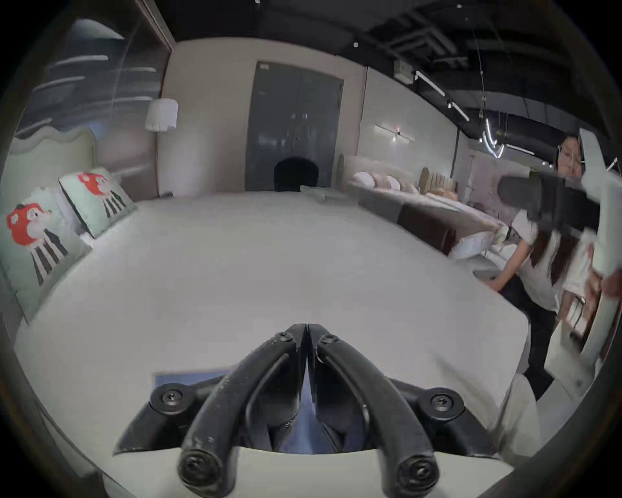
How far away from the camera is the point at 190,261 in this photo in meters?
0.41

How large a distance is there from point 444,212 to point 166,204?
252.7 cm

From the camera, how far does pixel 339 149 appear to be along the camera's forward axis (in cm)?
287.2

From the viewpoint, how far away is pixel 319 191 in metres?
1.22

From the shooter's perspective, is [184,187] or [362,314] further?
[184,187]

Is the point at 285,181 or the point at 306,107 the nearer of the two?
the point at 285,181

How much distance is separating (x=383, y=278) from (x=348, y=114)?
10.559 ft

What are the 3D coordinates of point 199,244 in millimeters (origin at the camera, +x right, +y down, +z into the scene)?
(-340, -11, 494)

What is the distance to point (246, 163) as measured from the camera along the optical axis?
2432mm

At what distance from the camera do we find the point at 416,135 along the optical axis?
3.17 metres

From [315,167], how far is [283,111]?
127.0cm

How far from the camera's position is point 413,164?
11.511ft

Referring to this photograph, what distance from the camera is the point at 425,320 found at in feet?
1.06

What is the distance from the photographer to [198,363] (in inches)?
7.84

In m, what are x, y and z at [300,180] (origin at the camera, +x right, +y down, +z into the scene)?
(-0.125, -0.743, 1.909)

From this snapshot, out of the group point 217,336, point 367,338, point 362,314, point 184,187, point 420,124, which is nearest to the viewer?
point 217,336

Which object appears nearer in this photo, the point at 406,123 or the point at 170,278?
the point at 170,278

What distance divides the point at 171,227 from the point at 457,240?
2046 millimetres

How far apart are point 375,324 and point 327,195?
92.7cm

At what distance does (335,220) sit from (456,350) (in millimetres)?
696

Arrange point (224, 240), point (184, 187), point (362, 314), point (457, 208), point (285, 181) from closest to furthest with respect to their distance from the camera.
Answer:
point (362, 314), point (224, 240), point (285, 181), point (184, 187), point (457, 208)

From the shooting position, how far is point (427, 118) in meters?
3.04

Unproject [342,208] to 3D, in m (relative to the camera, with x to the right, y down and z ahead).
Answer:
(0.185, -0.241, 1.074)
